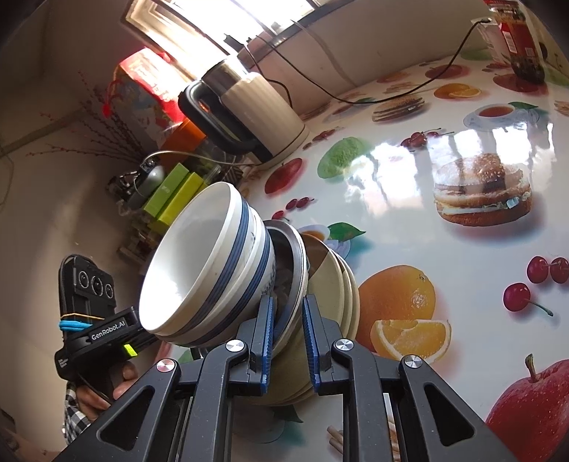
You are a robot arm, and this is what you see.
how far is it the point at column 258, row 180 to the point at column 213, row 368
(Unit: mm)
It's about 415 mm.
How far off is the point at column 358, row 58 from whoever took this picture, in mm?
394 mm, roughly.
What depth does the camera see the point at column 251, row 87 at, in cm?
35.3 cm.
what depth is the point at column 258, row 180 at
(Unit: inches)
Maybe 17.7 in.
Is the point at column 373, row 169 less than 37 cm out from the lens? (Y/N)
Y
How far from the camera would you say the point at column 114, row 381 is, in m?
It's roughly 0.128 m from the lens.
